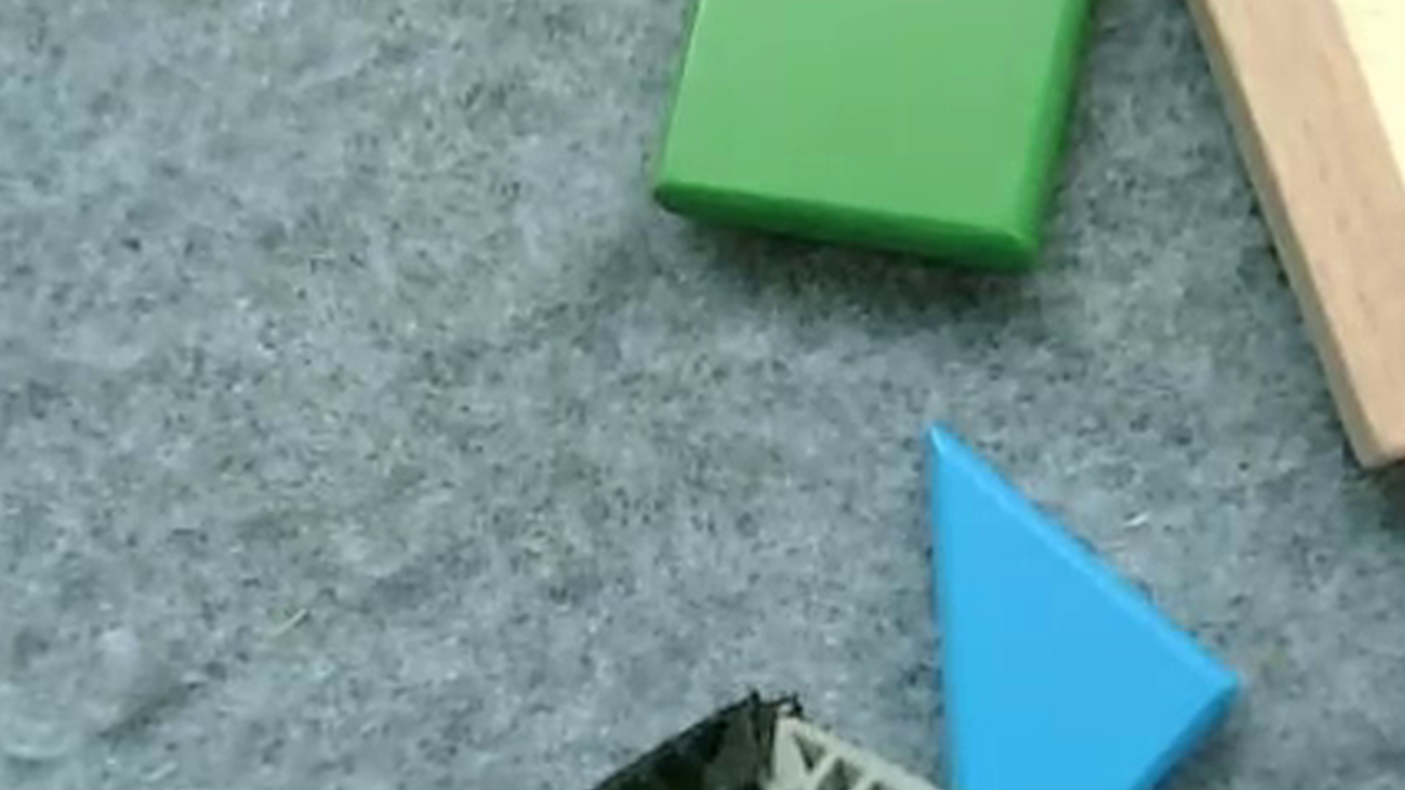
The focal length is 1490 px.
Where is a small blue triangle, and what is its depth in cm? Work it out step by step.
Position in the image: (1079, 692)
Edge pixels: (945, 727), (1090, 555)
Span in the image = √((1090 − 945)² + (727 − 555)²) = 225 px
Actual span ≈ 1.9 cm
Depth = focal length × actual span / span in the image = 1490 × 1.9 / 225 = 12.6 cm
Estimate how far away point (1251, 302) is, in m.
0.135
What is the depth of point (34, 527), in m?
0.153
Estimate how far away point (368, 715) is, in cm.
14.6
